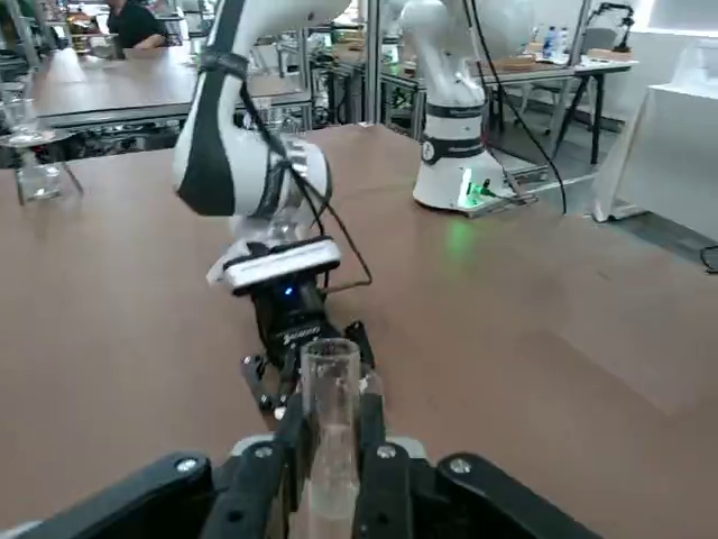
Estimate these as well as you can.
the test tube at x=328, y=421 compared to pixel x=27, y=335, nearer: test tube at x=328, y=421
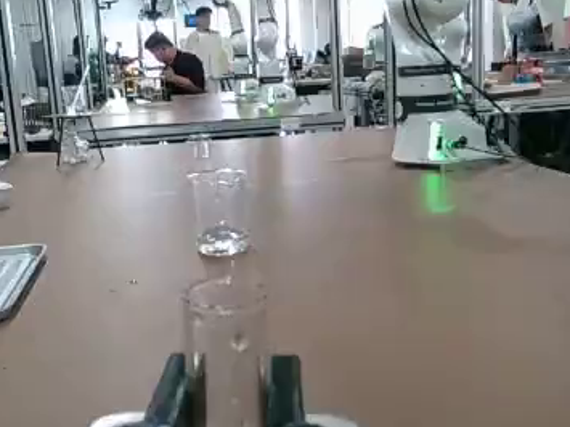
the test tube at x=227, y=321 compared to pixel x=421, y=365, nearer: test tube at x=227, y=321
